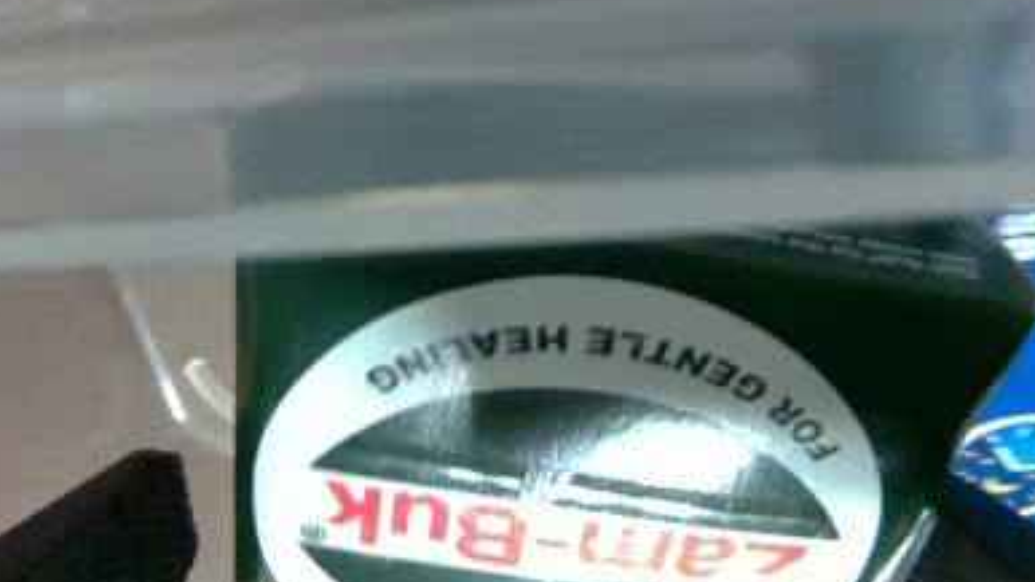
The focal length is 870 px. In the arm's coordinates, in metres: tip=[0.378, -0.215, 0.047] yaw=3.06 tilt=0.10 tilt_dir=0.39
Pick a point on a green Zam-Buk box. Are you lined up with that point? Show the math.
Green Zam-Buk box: pixel (596, 446)
Going straight down, the gripper lands at: (492, 491)
Offset right in the picture ≈ 0.010 m
Offset up in the picture ≈ 0.021 m
Picture right, in the arm's axes = (cos(yaw), sin(yaw)) = (cos(3.06), sin(3.06)) = (-0.997, 0.082)
Picture up, in the arm's axes = (-sin(yaw), cos(yaw)) = (-0.082, -0.997)
Move = offset right × picture right + offset up × picture up = 0.010 × (-0.997, 0.082) + 0.021 × (-0.082, -0.997) = (-0.012, -0.020) m
Target = tip + move = (0.378, -0.215) + (-0.012, -0.020) = (0.366, -0.235) m
Distance to move = √((-0.012)² + (-0.020)²) = 0.023 m
Lined up (within 0.02 m)? 0.023 ≥ 0.02, so no
